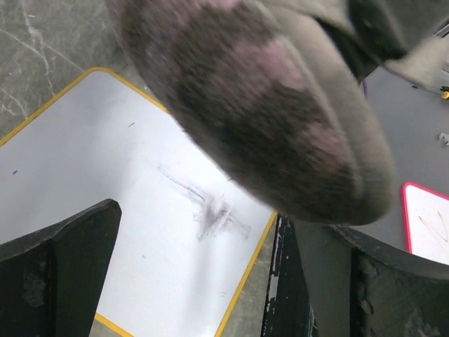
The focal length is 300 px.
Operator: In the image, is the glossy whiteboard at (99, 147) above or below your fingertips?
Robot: above
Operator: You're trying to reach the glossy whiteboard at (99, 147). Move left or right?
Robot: left
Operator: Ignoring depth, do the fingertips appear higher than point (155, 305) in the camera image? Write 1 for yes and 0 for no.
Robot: 1
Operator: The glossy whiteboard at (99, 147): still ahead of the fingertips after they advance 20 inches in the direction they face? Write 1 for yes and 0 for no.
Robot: 0
